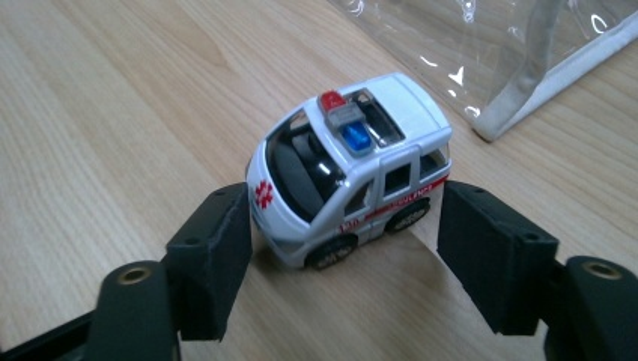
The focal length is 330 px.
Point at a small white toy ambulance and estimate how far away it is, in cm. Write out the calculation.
Pixel: (348, 164)
Opposite edges: (253, 215), (444, 119)
Size in pixels = sqrt((444 - 253)^2 + (215 - 119)^2) = 214 px
True size: about 5.9 cm
Depth = focal length * true size / size in pixels = 330 * 5.9 / 214 = 9.1 cm
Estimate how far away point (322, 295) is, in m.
0.103
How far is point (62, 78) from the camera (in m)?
0.152
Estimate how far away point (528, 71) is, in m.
0.114
